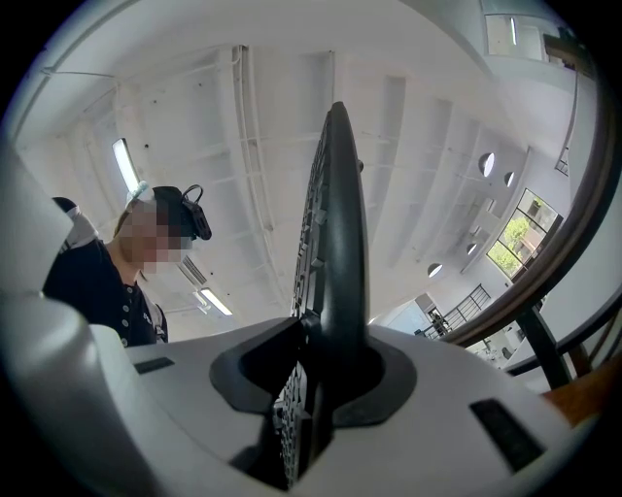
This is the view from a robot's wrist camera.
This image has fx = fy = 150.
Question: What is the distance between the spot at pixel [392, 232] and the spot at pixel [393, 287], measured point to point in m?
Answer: approx. 2.15 metres

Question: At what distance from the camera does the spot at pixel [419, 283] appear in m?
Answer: approx. 4.80 metres

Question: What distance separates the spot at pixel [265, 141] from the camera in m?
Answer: approx. 1.84 metres

